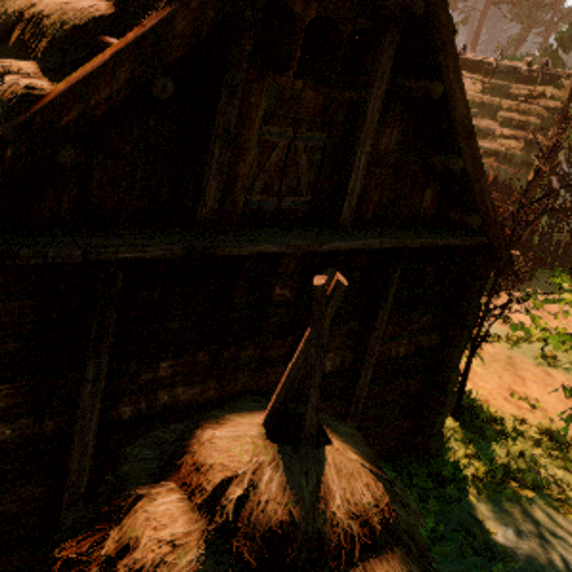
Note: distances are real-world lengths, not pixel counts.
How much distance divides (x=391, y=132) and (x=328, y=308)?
497 centimetres

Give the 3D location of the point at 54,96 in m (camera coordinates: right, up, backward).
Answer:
(-1.65, 1.37, -4.19)

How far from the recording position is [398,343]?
8921 millimetres

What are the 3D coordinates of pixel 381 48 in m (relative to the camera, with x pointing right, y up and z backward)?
(1.09, 2.73, -6.68)

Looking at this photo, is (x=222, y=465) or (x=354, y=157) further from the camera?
(x=354, y=157)

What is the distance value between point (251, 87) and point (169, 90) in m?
1.39

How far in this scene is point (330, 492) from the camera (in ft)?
10.4

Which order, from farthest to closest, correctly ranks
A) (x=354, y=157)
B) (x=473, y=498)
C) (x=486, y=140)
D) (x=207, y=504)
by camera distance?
(x=486, y=140) → (x=473, y=498) → (x=354, y=157) → (x=207, y=504)

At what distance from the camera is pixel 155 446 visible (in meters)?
3.71

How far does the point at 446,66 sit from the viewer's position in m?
6.81

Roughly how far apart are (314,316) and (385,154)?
198 inches

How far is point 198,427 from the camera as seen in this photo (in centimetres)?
355

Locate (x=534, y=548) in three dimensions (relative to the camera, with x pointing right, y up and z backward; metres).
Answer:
(3.38, -3.47, -8.95)

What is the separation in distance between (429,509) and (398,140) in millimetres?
5187

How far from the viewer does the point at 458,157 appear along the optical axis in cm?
773

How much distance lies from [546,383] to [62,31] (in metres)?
13.1

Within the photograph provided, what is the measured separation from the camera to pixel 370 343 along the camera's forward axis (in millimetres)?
8290

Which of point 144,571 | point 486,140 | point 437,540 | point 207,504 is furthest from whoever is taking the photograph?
point 486,140

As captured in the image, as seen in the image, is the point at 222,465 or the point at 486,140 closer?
the point at 222,465

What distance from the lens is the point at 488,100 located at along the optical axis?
25349mm

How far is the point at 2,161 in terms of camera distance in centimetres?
415

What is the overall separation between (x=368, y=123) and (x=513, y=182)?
723 inches

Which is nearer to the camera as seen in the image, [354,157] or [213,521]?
[213,521]
